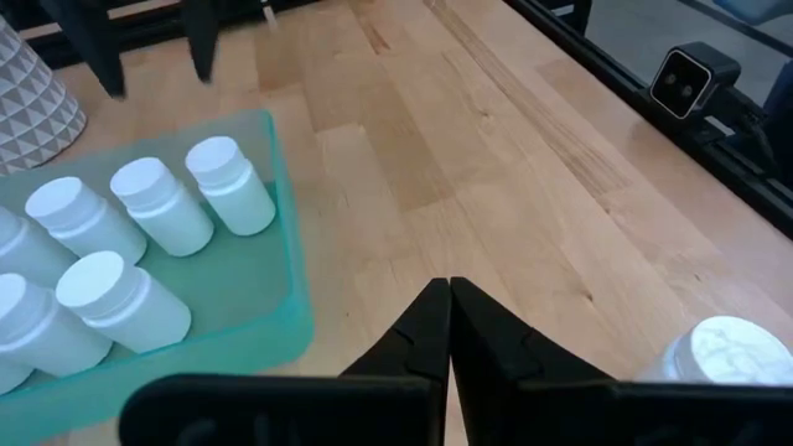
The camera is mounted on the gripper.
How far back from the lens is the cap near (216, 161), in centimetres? 26.7cm
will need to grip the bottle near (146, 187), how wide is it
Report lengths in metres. 0.038m
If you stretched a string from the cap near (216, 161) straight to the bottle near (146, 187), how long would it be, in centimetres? 4.7cm
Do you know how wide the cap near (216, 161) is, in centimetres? 3.5cm
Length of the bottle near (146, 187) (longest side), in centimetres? 7.5cm
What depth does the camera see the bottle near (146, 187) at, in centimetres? 26.0cm
